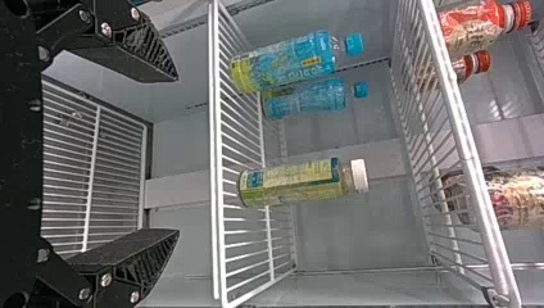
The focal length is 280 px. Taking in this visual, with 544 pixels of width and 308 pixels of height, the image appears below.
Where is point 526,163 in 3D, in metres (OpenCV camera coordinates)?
(0.500, 0.022, 0.553)

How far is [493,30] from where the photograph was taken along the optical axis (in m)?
0.358

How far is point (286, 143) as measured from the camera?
726 millimetres

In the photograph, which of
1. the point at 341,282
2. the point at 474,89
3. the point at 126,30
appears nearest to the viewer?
the point at 126,30

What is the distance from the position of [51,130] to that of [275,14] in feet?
1.818

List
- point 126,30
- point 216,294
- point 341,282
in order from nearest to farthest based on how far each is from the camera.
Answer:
point 126,30 < point 216,294 < point 341,282

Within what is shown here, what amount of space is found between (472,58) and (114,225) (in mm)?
884

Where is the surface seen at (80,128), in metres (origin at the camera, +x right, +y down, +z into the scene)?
(-0.484, -0.058, 0.681)

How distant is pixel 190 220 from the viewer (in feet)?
2.592

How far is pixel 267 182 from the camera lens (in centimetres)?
39.8

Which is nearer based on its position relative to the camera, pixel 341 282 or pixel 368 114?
pixel 341 282

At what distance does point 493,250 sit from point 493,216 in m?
0.031

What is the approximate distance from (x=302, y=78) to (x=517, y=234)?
51.8 centimetres

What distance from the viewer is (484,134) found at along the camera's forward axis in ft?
1.895

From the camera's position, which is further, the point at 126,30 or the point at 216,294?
the point at 216,294

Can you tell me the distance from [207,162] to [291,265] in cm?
37.3

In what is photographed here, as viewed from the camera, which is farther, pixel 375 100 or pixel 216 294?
pixel 375 100

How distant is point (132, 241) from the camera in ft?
0.485

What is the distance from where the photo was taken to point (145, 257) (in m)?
0.139

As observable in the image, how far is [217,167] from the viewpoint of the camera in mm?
361

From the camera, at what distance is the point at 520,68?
0.597m

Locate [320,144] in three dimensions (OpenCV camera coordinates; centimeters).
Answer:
(11.0, -2.1, 70.3)

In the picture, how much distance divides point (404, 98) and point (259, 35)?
312 mm
